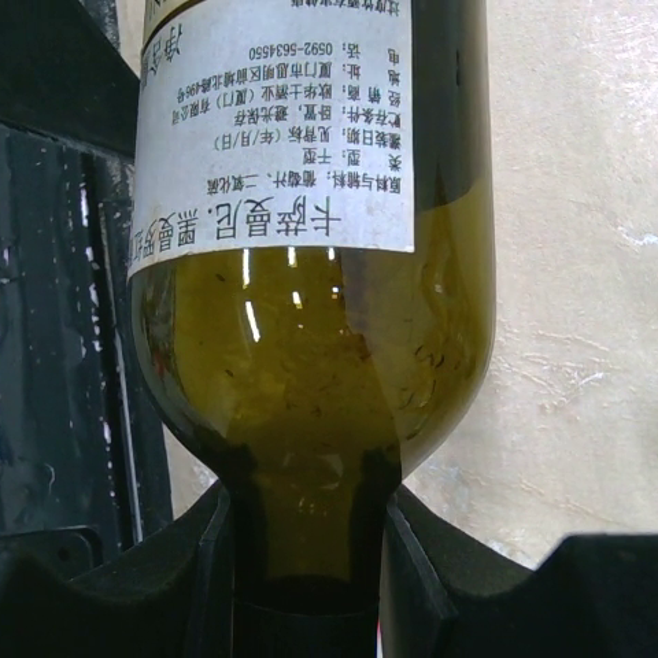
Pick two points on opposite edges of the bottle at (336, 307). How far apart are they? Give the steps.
Real span ≈ 6.5 cm
Edges: (133, 307), (494, 307)
Apparent span = 494 - 133 = 361 px
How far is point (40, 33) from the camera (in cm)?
12.8
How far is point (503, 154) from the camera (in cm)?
26.1
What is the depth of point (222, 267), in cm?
9.3
